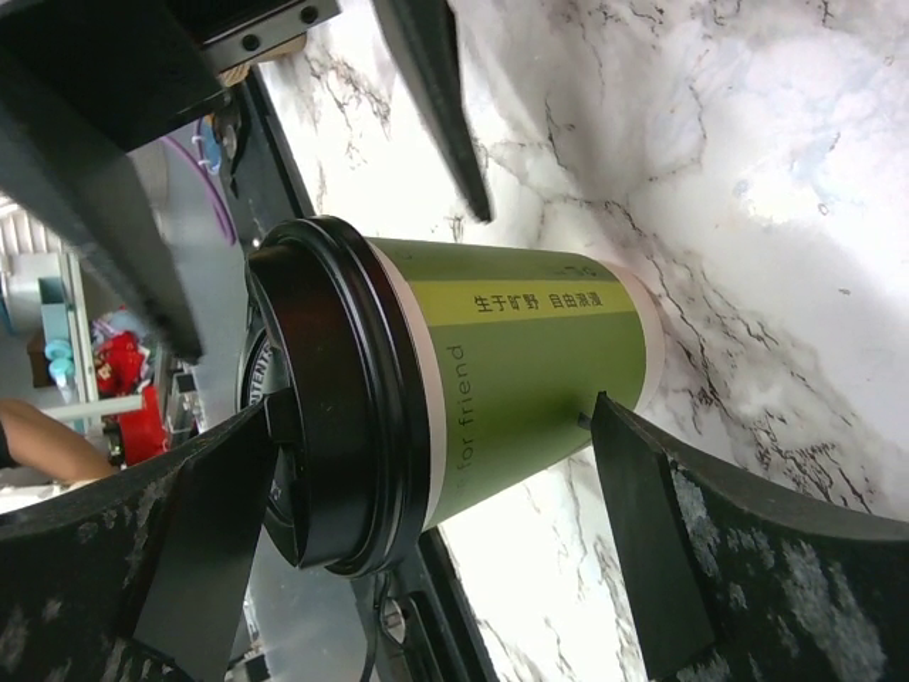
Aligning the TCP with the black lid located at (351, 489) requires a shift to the left.
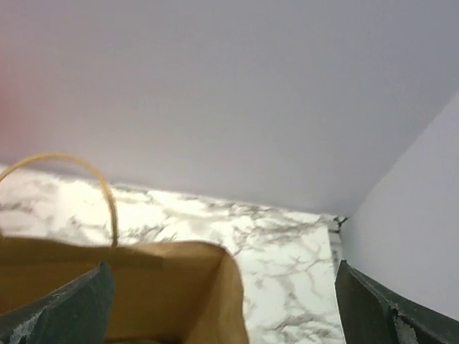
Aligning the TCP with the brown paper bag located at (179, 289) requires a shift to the left.
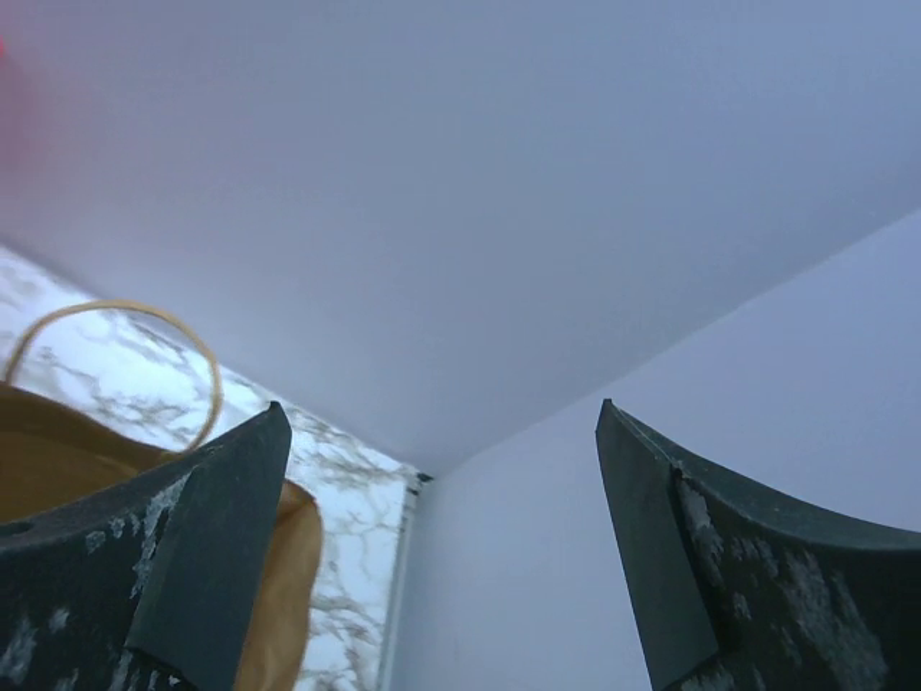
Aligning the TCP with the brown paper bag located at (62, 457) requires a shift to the left.
